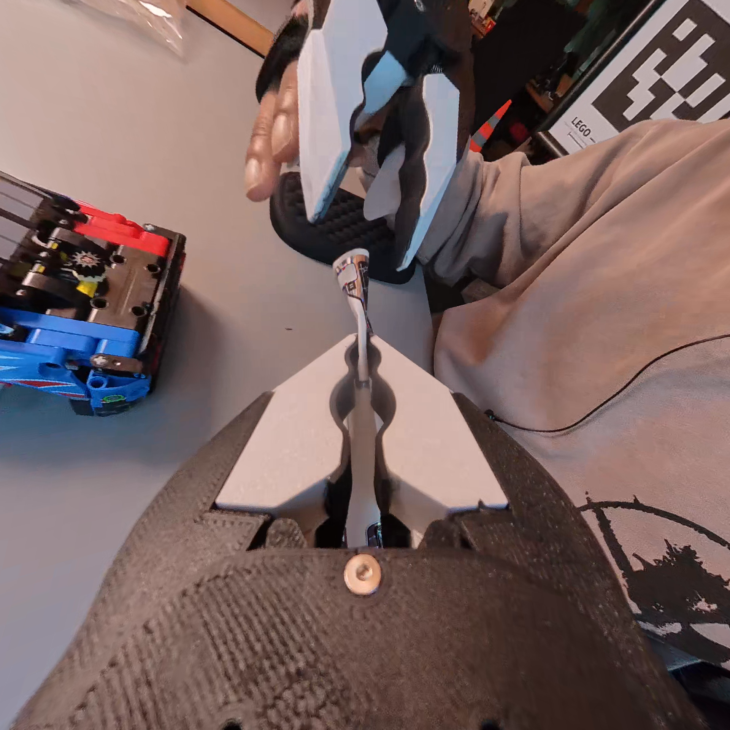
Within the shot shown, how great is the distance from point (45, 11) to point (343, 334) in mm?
431

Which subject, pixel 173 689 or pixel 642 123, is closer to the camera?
pixel 173 689

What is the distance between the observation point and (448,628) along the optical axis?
4.4cm

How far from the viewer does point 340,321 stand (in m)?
0.303

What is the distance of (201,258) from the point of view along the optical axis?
0.256 m

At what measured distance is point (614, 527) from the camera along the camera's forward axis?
8.54 inches

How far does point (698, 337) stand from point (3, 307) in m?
0.399

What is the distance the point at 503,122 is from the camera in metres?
2.897

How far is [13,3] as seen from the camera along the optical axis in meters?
0.285

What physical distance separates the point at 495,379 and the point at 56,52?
51.0cm

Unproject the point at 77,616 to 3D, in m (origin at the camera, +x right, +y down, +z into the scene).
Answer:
(-0.127, 0.111, 0.135)

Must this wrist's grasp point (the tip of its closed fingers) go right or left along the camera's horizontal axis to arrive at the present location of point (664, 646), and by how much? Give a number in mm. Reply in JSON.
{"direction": "right", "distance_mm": 218}

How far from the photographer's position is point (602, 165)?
12.12 inches

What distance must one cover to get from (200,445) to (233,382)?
0.048 metres

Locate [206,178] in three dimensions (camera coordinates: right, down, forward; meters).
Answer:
(-0.157, -0.185, 0.303)

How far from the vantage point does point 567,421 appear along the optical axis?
0.249 meters

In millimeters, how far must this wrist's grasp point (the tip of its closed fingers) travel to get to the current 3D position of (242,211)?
241

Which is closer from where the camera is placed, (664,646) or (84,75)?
(664,646)

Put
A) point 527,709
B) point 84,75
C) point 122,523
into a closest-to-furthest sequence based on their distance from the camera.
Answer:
1. point 527,709
2. point 122,523
3. point 84,75

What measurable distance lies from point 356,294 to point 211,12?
61.5 cm

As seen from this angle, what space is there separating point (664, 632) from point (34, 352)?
38.6cm

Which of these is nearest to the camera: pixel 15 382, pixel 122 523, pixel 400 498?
pixel 400 498

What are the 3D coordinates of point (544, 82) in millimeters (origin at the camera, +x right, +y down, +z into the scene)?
(1877, -2950, 3201)

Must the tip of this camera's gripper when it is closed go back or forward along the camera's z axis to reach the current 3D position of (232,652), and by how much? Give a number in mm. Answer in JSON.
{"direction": "back", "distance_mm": 111}

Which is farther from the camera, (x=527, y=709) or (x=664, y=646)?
(x=664, y=646)

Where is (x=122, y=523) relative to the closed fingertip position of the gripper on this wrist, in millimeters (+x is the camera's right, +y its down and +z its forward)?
(-124, 95, 4)

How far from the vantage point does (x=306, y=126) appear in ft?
0.379
